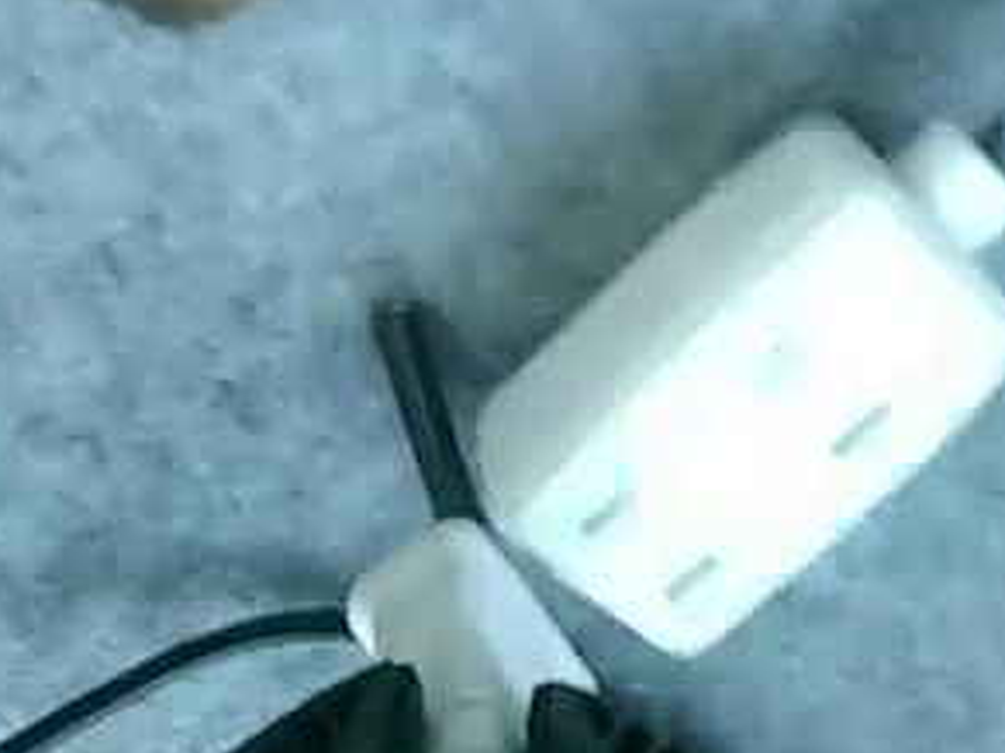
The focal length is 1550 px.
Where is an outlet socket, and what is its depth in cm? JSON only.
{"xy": [751, 423], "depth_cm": 15.2}
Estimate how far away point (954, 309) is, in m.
0.150
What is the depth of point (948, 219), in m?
0.151
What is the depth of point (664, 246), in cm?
15.5
